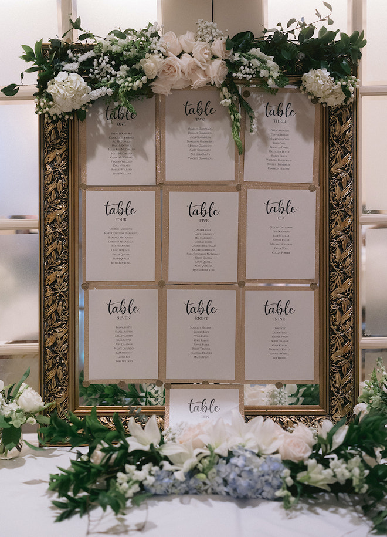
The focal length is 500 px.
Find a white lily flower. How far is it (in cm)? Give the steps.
Location: (266, 435)
Endpoints: (256, 416), (275, 452)
Size in pixels = √((275 − 256)² + (452 − 416)²) = 41 px
True size ≈ 10.2 cm
Depth = focal length × true size ÷ size in pixels = 500 × 10.2 ÷ 41 = 124.4 cm
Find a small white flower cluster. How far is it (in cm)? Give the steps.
Location: (328, 87)
Endpoints: (301, 81), (354, 93)
Size in pixels = √((354 − 301)² + (93 − 81)²) = 54 px
True size ≈ 15.6 cm
Depth = focal length × true size ÷ size in pixels = 500 × 15.6 ÷ 54 = 144.4 cm
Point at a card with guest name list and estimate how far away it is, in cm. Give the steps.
Location: (121, 334)
Endpoints: (120, 380), (122, 289)
Size in pixels = √((122 − 120)² + (380 − 289)²) = 91 px
True size ≈ 27.3 cm
Depth = focal length × true size ÷ size in pixels = 500 × 27.3 ÷ 91 = 150.0 cm
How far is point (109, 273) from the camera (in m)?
1.480
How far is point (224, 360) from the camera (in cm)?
147.5
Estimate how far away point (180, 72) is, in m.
1.412
